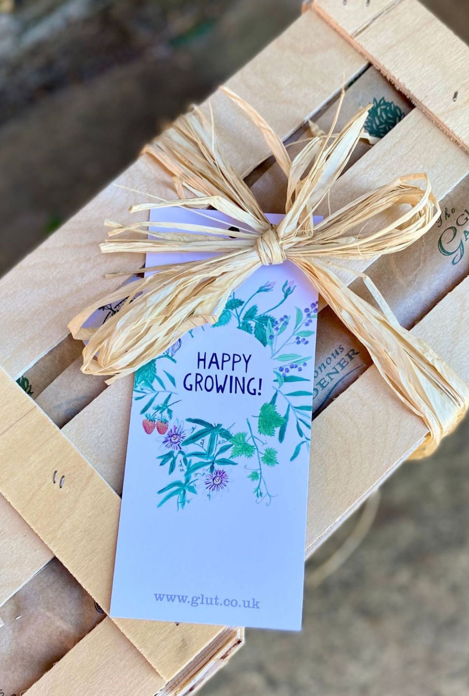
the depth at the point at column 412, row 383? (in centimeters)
about 31.1 centimeters
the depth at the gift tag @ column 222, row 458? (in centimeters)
about 31.0 centimeters
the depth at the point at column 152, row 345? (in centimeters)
about 31.2 centimeters
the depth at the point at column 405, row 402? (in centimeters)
about 31.4 centimeters
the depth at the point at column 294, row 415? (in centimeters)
about 31.3 centimeters
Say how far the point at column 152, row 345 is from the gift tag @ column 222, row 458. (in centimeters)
about 4.6 centimeters
